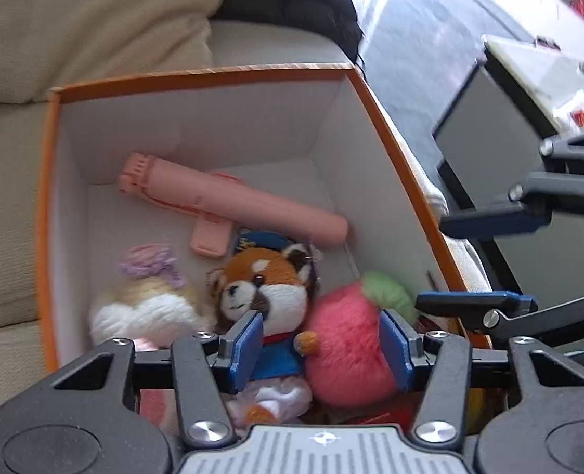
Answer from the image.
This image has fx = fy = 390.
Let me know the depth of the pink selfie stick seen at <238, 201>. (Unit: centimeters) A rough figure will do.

Around 30 centimeters.

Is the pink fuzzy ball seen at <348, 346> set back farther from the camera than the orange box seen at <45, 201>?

Yes.

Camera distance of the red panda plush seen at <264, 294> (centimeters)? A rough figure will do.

Around 24 centimeters.

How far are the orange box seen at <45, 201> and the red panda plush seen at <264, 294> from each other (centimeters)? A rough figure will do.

Around 15 centimeters.

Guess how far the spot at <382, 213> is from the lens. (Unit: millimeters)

Around 280 millimeters.

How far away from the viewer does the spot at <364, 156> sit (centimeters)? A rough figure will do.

Around 29 centimeters.

